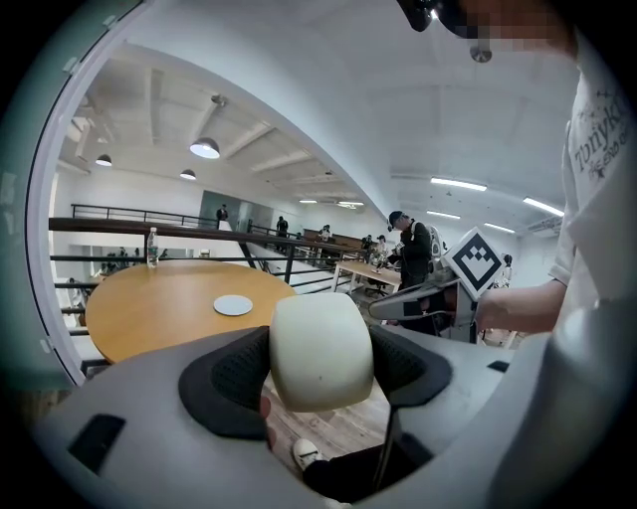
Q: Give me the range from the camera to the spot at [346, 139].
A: About 2.12 metres.
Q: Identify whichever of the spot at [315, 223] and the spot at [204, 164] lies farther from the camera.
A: The spot at [315, 223] is deeper.
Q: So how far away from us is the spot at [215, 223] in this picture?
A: I'd say 6.16 metres.
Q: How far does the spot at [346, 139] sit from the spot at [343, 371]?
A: Around 2.86 metres, point to point.
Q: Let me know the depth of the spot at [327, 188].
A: Estimated at 6.60 metres.
